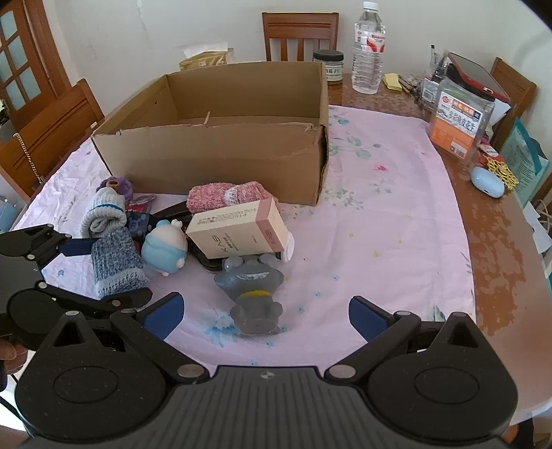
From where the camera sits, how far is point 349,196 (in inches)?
11.48

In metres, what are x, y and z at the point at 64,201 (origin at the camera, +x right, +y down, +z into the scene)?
(-0.358, -0.063, 0.348)

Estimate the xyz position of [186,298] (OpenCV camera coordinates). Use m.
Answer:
(-0.077, 0.059, 0.233)

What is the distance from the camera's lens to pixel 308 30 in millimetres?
943

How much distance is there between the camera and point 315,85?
35.3 centimetres

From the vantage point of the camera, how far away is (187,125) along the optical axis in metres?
0.22

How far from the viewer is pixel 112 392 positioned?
42 mm

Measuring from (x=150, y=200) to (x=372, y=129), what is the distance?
0.36m

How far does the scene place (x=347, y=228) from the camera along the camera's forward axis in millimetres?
264

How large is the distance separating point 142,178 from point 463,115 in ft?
1.53

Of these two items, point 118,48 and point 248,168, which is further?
point 118,48

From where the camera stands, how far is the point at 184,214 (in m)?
0.27

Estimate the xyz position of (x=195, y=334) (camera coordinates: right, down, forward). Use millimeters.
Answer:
(-64, 86, 212)

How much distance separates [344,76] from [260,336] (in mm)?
635

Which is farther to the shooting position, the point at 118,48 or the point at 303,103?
the point at 118,48

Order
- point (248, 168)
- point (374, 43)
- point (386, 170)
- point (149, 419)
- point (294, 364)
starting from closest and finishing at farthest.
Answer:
point (149, 419)
point (294, 364)
point (248, 168)
point (386, 170)
point (374, 43)

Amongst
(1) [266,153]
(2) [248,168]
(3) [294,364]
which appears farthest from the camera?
(2) [248,168]

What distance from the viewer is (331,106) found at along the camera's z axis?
0.43m

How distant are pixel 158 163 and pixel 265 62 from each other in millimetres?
234

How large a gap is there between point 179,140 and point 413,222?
27.0 centimetres

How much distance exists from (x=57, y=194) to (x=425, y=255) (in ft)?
1.95

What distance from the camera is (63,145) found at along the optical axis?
1.799 feet

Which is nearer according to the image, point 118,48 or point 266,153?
point 266,153
